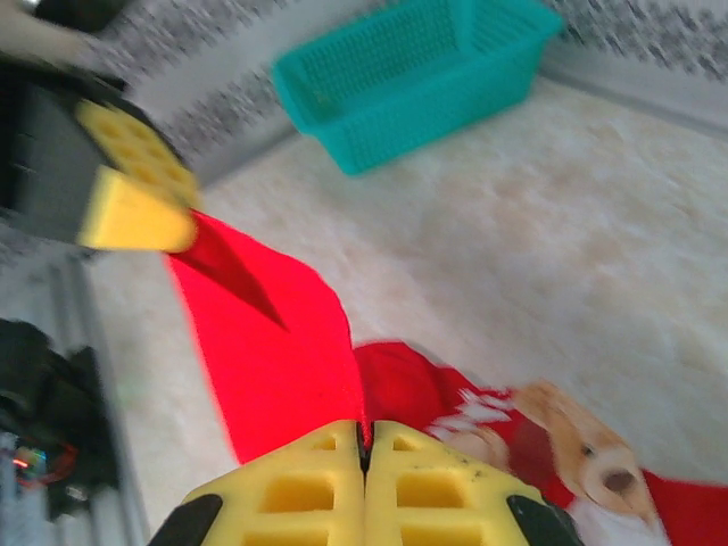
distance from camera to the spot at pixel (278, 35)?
approx. 67.6 centimetres
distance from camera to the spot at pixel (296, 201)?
approx. 62.5 centimetres
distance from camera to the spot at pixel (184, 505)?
approx. 6.1 centimetres
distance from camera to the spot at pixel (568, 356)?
approx. 38.7 centimetres
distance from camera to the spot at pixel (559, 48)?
approx. 64.7 centimetres
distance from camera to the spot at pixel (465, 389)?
approx. 36.1 centimetres
